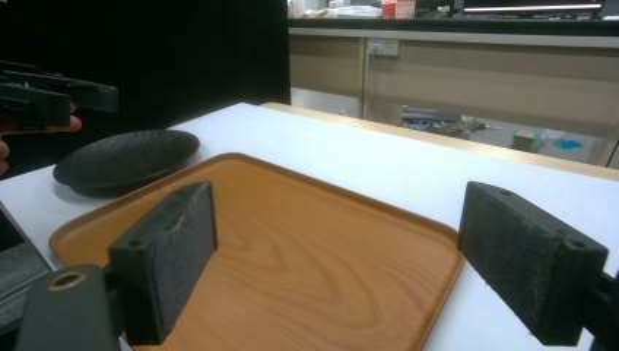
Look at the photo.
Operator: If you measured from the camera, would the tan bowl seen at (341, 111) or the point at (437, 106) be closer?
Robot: I don't see a tan bowl.
Operator: Between the plate seen at (126, 155) and the point at (21, 193), which is nearer the lens?
Robot: The closer one is the point at (21, 193).
Operator: Tell me if the point at (532, 119) is farther away than the point at (400, 177). Return a boolean.
Robot: True
Operator: Point to the tray, then give the depth in millimetres.
Robot: (292, 220), 359 millimeters
Operator: Find which of the point at (466, 108) and the point at (240, 315) lies farther from the camera.
Robot: The farther one is the point at (466, 108).
